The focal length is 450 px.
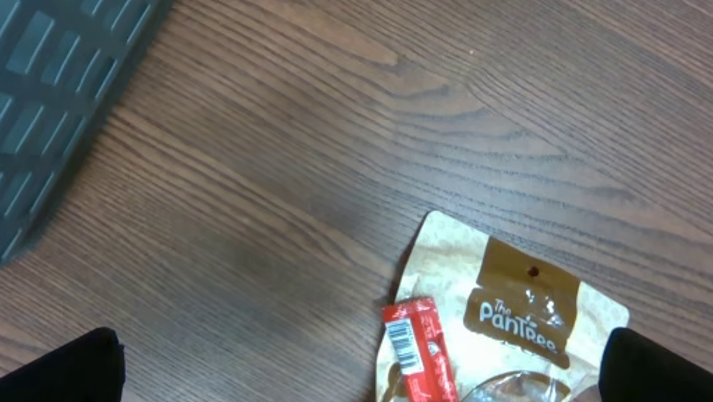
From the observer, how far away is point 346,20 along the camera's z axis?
30.2cm

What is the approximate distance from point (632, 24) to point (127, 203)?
0.363 metres

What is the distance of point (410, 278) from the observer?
0.297m

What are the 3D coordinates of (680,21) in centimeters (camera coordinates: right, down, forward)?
(22.5, -12.5, 31.0)

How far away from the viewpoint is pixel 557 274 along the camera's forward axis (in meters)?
0.301

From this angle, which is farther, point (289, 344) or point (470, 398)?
point (289, 344)

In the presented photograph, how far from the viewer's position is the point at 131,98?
0.970 ft

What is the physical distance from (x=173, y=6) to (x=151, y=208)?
13.5cm

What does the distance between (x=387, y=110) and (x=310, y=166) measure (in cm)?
6.3

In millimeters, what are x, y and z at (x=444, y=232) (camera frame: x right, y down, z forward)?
(58, 21, 301)

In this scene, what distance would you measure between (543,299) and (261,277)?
0.602 feet

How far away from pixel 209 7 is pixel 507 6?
20.0 centimetres

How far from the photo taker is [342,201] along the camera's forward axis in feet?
0.992

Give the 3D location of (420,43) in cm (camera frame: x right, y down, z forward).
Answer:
(4.3, -10.6, 30.4)

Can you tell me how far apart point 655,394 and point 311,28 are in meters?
0.282

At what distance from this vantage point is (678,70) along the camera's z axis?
1.018ft

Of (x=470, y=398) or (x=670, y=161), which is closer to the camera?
(x=470, y=398)

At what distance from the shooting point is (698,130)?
311 mm

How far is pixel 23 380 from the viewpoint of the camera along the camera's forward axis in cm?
7.0

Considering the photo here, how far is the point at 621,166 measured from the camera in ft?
1.015
